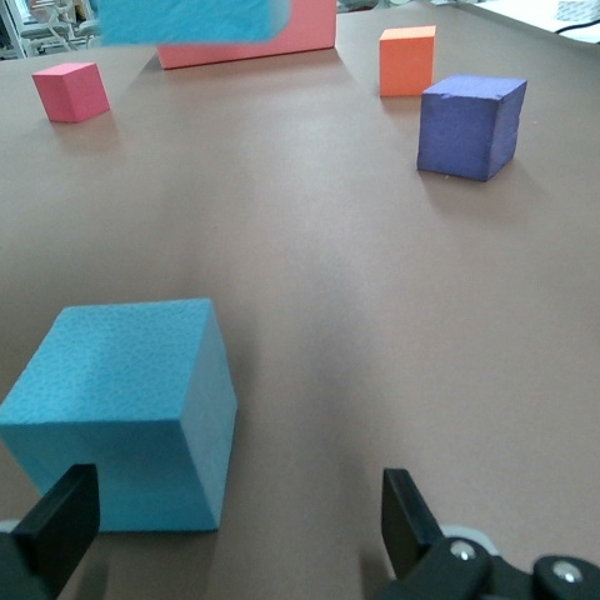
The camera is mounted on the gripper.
Before grasping the block at 125,390, what lateral and vertical alignment move is needed (millimeters)? -> I'd say 37 millimetres left and 33 millimetres up.
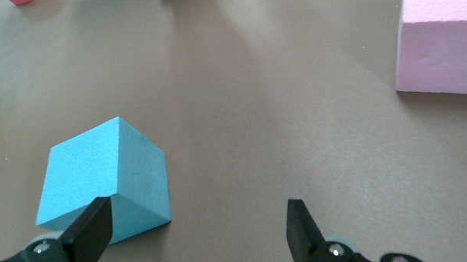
Before grasping the block at 110,161, what lateral and vertical alignment move is needed (millimeters)? -> I'd say 60 millimetres left and 16 millimetres up.
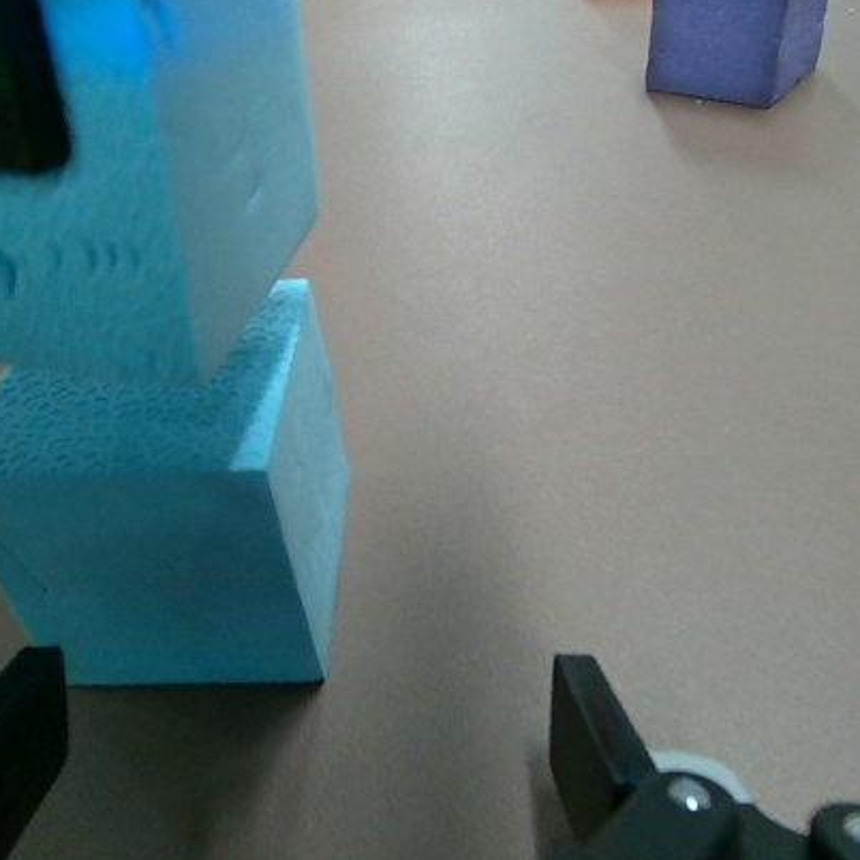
Before grasping the block at 739,11, what lateral and vertical alignment move is needed (millimeters)? -> I'd say 170 millimetres right and 190 millimetres up.
